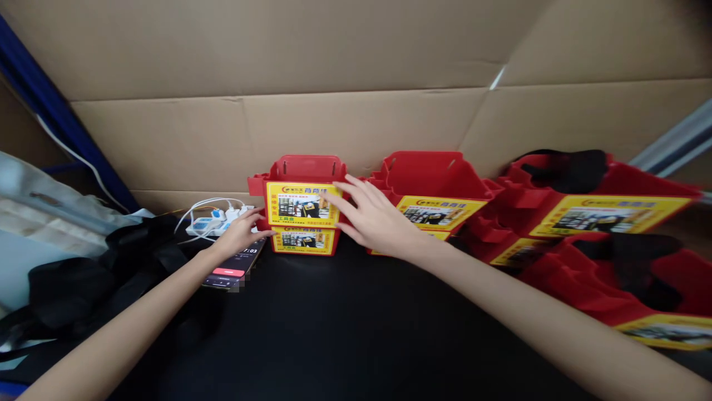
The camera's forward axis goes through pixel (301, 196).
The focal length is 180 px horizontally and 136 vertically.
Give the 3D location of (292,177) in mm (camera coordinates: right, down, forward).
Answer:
(-20, -55, 397)

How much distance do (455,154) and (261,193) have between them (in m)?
0.37

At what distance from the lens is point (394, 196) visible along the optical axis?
0.953 feet

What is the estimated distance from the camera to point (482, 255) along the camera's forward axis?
37.7cm

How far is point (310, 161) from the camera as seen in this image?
0.38 m

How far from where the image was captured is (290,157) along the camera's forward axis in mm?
375

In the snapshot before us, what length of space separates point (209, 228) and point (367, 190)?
1.342 feet

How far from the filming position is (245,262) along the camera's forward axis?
38.1 centimetres

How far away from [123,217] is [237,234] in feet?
0.97

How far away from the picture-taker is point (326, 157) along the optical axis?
37.1cm

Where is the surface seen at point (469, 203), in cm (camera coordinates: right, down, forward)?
(26.3, 1.4, 27.9)

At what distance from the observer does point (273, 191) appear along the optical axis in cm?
30.0

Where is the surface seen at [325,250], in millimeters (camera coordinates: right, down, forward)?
(52, 156, 386)

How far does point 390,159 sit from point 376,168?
5.1 centimetres

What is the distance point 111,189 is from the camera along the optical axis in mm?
487

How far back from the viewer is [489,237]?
0.35 m

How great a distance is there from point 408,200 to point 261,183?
246mm
